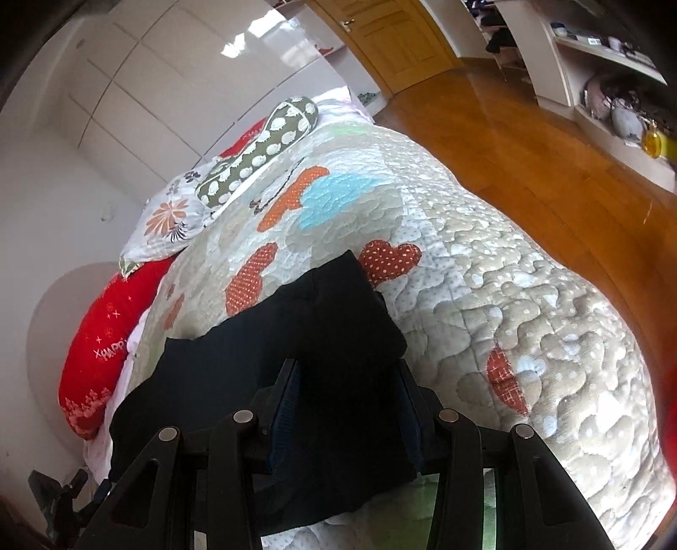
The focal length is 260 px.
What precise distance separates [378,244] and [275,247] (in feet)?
0.420

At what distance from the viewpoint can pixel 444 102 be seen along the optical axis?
4.631ft

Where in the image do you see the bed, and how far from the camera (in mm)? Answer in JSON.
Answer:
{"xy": [529, 296], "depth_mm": 119}

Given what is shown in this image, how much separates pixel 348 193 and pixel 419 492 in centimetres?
24.8

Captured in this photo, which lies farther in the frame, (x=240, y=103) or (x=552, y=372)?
(x=240, y=103)

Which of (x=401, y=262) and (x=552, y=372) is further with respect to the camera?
(x=401, y=262)

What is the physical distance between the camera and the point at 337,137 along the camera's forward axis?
0.393 metres

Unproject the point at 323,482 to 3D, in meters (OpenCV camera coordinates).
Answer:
(-0.008, 0.088, 0.103)

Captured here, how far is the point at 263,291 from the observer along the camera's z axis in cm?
24.2

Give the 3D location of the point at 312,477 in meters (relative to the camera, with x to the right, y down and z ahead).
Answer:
(-0.013, 0.087, 0.106)

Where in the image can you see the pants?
[296, 347]

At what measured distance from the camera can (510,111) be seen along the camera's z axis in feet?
3.131

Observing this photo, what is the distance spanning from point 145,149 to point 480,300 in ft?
8.697

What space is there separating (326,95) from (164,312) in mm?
1089

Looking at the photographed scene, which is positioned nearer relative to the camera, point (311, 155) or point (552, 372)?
point (552, 372)

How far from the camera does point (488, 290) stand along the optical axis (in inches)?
5.21

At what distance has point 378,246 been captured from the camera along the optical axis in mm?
186

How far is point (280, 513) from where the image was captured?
0.103 meters

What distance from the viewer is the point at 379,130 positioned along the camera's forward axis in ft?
1.366

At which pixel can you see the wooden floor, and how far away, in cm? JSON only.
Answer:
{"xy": [529, 140], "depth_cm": 79.4}
